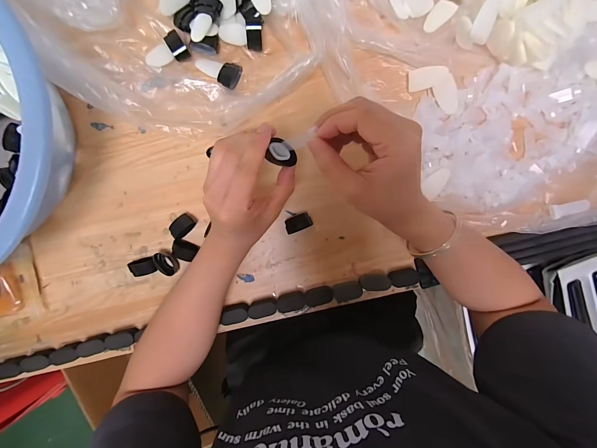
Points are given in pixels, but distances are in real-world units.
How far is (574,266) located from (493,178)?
19.4 centimetres

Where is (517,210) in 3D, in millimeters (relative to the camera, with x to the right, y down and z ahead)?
(269, -16, 337)

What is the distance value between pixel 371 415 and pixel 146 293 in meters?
0.309

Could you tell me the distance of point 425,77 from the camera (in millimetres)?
338

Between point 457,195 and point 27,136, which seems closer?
point 27,136

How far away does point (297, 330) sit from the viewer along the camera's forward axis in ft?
1.492

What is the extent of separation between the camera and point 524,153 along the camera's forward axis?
0.357 m

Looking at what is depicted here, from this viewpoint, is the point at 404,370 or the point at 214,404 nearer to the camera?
the point at 404,370

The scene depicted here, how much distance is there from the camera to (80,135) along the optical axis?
354 millimetres

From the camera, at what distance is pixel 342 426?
24.4 cm

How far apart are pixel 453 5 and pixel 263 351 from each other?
535 mm

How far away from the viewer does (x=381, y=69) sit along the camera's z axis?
342 millimetres

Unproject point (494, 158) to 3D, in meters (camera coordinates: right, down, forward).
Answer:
(0.246, -0.082, 0.343)

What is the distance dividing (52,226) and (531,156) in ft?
2.069

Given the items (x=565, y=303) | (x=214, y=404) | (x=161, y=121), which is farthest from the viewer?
(x=214, y=404)

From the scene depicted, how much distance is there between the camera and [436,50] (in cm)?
33.2

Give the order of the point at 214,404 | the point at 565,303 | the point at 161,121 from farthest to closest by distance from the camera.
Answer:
the point at 214,404
the point at 565,303
the point at 161,121

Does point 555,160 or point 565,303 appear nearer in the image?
point 555,160

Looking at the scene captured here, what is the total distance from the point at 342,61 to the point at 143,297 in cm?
39.1

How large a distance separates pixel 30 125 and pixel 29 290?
0.231 meters

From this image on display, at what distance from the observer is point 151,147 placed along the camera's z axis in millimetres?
354

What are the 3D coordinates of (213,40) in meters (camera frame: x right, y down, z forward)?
(-0.101, -0.218, 0.326)

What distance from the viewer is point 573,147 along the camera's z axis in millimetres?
345
